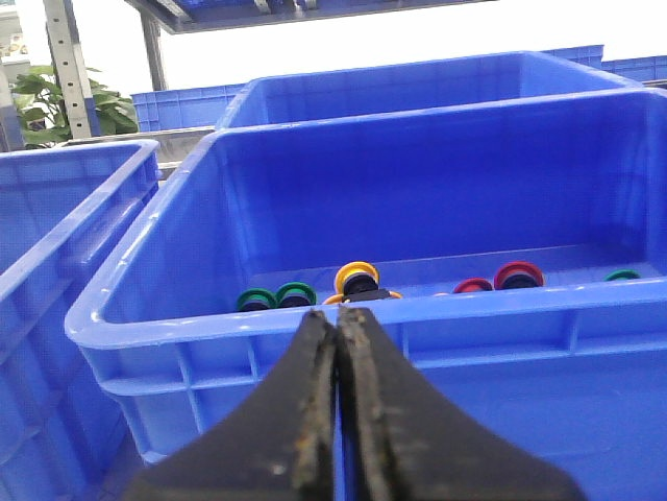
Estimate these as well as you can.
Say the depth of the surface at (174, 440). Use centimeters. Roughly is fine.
24 cm
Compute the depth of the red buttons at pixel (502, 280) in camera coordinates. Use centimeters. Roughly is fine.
42 cm
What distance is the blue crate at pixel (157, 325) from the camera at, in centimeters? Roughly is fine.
21 cm
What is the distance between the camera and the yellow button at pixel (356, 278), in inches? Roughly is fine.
17 in
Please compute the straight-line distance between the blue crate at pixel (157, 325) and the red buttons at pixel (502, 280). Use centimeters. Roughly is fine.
30 cm
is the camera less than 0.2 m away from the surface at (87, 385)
no
